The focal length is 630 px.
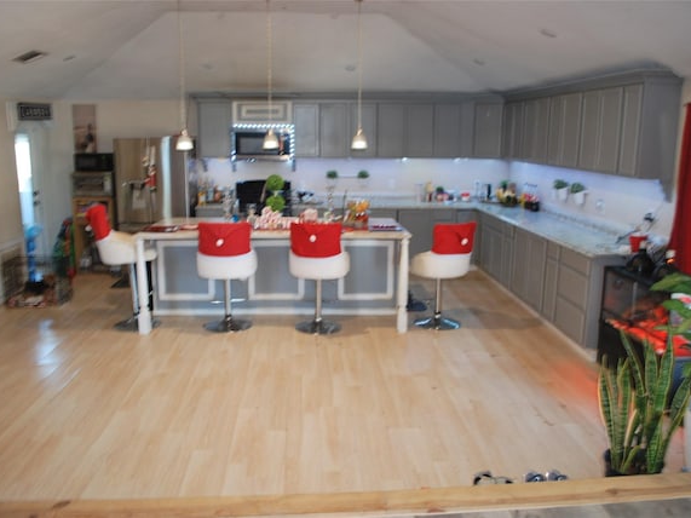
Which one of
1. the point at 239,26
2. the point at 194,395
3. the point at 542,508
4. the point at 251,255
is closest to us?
the point at 542,508

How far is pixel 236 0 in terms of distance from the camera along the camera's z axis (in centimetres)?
641

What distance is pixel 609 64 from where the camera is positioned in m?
5.53

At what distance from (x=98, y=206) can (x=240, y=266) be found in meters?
1.60

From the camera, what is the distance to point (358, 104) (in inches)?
354

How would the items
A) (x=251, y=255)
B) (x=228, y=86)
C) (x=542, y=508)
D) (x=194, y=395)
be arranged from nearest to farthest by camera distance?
1. (x=542, y=508)
2. (x=194, y=395)
3. (x=251, y=255)
4. (x=228, y=86)

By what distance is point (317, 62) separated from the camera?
8.24 m

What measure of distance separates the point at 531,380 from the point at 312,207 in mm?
4614

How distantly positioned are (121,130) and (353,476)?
23.4 feet

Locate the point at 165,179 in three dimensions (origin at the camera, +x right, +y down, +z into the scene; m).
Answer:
(-2.47, -1.09, 8.58)

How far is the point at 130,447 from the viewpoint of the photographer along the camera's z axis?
4076 mm

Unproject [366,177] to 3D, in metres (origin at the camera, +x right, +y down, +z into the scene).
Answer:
(0.31, -1.23, 9.49)

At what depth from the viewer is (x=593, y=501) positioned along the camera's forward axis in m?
2.52

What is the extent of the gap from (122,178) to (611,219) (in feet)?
20.5

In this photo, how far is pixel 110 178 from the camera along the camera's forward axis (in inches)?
345

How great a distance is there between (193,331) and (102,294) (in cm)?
212

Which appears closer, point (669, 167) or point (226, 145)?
point (669, 167)

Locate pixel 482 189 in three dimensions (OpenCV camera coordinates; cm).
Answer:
(210, -107, 969)

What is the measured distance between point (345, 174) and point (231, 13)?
10.5ft

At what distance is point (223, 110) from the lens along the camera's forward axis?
8907mm

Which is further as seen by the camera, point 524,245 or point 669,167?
point 524,245

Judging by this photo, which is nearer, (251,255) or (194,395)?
(194,395)

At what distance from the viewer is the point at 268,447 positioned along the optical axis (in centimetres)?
410
